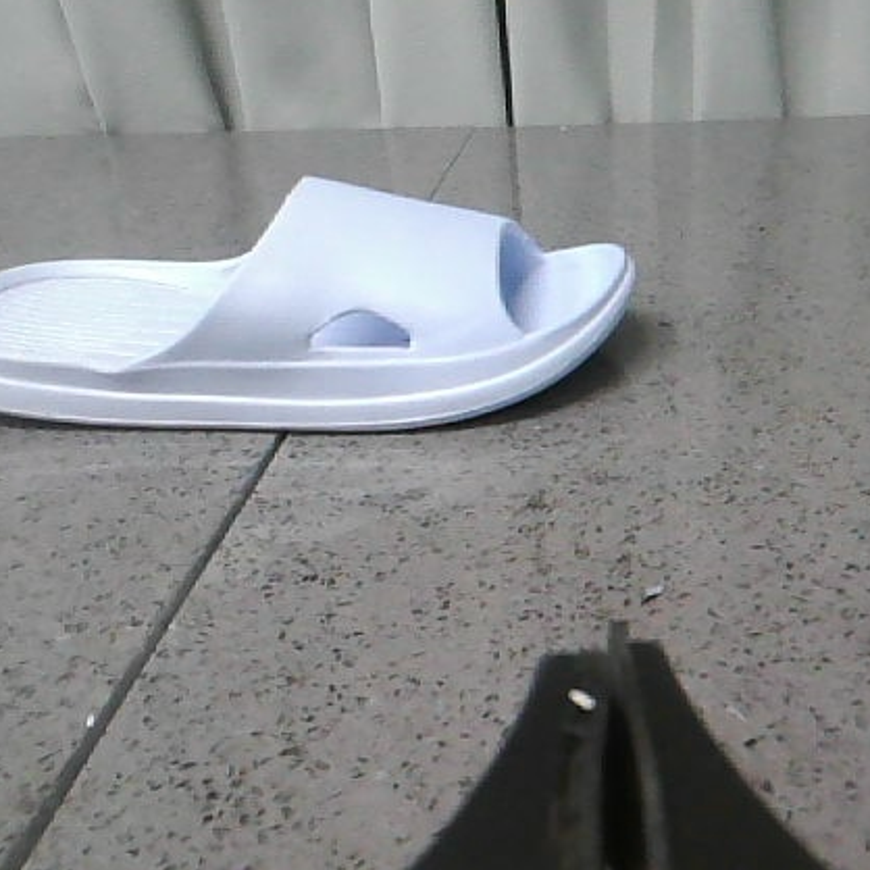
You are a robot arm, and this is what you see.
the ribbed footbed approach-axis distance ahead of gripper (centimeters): 24.7
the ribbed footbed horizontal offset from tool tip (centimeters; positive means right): -17.9
